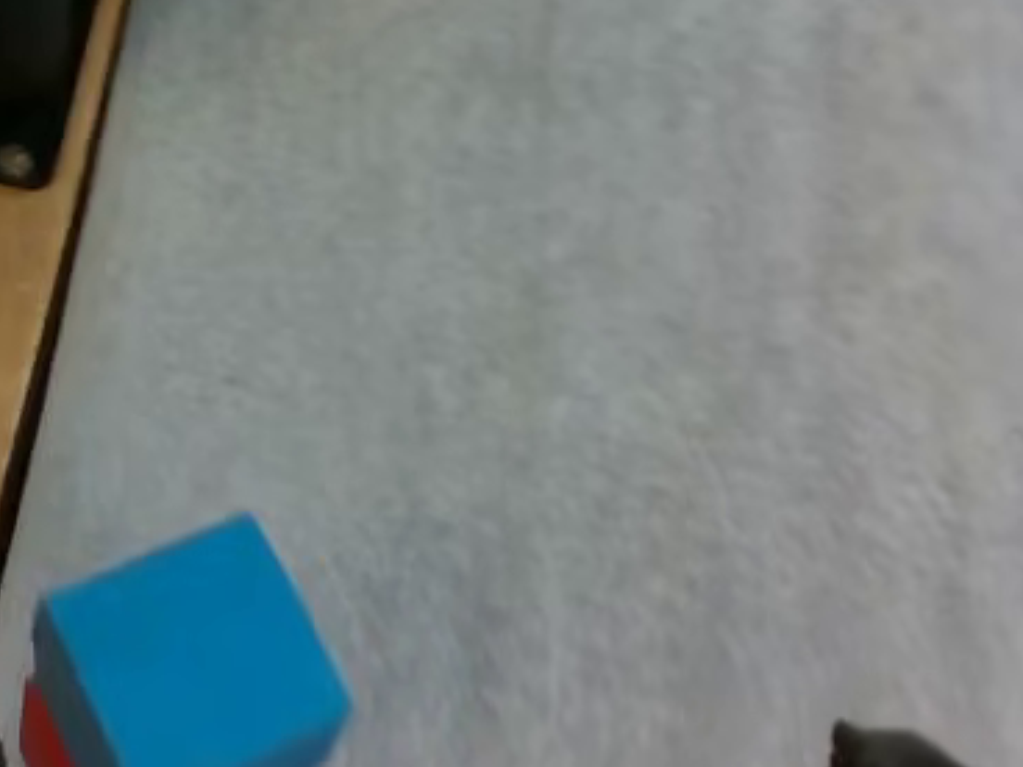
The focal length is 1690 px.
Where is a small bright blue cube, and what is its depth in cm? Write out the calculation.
Position in the image: (193, 693)
Opposite edges: (68, 745), (316, 631)
Span in pixels = sqrt((316 - 68)^2 + (745 - 631)^2) = 273 px
Actual span: about 4.6 cm
Distance = focal length * actual span / span in pixels = 1690 * 4.6 / 273 = 28.5 cm
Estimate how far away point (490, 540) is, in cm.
38.1
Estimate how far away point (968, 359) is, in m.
0.42
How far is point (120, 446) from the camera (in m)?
0.38
